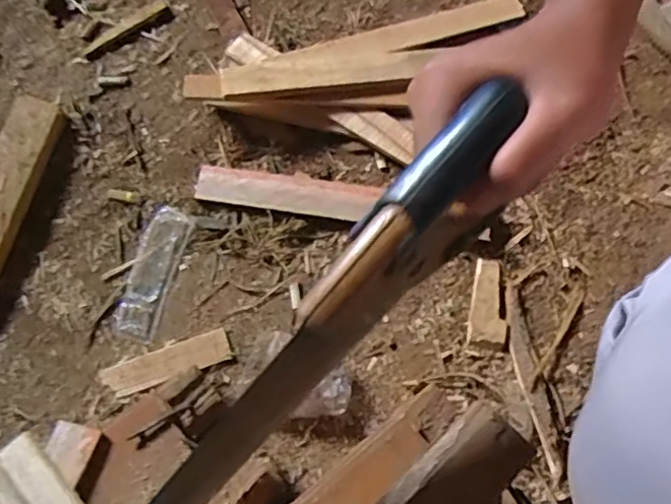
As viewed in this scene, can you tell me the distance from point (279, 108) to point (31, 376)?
0.357 metres

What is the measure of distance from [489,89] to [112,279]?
450 millimetres

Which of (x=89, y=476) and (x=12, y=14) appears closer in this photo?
(x=89, y=476)

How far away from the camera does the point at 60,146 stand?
0.630 metres

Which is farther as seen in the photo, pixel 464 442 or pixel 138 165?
pixel 138 165

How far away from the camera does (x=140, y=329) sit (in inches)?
23.17

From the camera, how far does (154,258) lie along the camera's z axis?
609mm

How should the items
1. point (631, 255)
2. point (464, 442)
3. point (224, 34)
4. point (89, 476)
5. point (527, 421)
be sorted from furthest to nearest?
point (224, 34), point (631, 255), point (527, 421), point (89, 476), point (464, 442)

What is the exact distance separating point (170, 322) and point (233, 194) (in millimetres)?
141

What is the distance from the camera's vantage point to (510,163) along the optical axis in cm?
27.2

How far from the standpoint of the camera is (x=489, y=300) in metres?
0.570

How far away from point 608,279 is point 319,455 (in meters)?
0.322

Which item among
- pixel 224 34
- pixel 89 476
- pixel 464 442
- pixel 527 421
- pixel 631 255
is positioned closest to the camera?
pixel 464 442

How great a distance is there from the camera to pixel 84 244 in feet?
2.011

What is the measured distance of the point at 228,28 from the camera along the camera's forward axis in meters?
0.677

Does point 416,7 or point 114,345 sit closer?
point 114,345

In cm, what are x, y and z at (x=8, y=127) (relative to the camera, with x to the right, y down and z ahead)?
(-33.7, -12.8, 62.1)

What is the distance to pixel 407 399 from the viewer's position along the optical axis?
555 millimetres

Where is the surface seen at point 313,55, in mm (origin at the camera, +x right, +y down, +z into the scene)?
(-23, -207, 633)

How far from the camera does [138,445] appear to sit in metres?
0.496

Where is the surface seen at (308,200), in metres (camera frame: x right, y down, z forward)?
(-0.027, -0.051, 0.604)

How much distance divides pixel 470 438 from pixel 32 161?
0.504 metres

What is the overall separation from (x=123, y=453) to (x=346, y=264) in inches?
12.52
